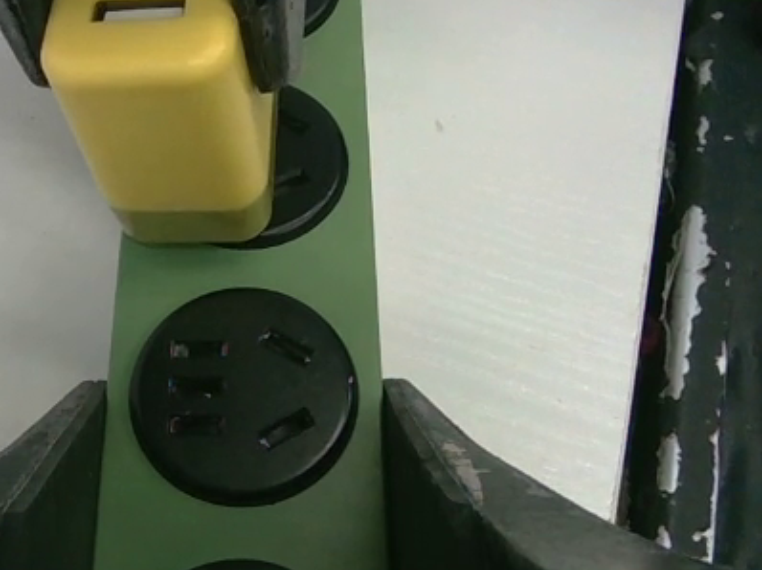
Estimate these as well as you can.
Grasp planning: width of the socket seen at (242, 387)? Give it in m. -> 0.036 m
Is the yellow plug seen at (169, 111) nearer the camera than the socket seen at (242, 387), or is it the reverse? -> the yellow plug
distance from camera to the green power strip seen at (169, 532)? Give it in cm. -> 12.5 cm
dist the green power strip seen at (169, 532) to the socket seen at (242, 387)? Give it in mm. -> 25 mm
